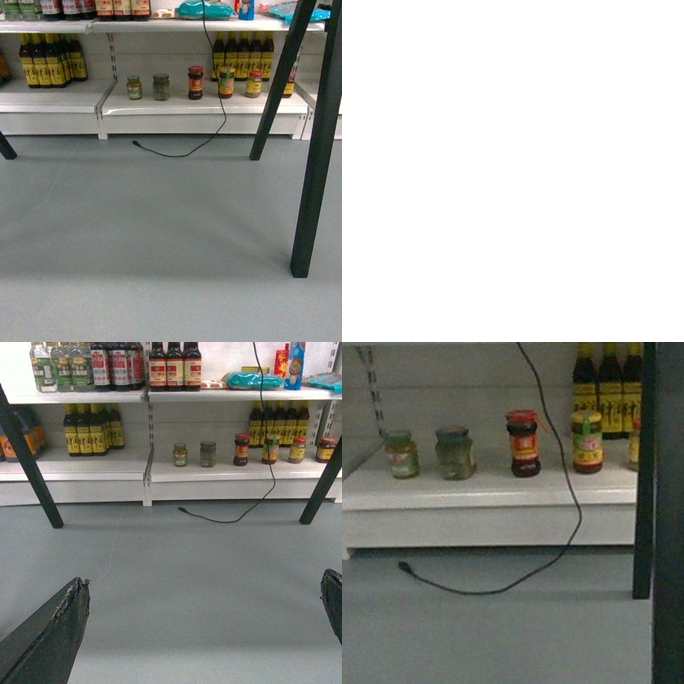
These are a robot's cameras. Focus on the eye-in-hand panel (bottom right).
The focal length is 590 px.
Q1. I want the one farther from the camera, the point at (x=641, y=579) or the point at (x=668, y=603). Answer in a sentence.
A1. It would be the point at (x=641, y=579).

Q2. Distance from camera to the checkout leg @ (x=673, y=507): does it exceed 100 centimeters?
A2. no

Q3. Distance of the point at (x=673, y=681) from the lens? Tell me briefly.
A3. Approximately 64.2 centimeters.

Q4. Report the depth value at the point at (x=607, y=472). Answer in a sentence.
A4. The depth is 134.2 centimeters.

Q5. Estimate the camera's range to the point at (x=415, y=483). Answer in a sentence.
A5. It's roughly 137.9 centimeters from the lens.

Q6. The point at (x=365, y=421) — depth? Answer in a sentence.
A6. The point at (x=365, y=421) sits about 170.2 centimeters away.

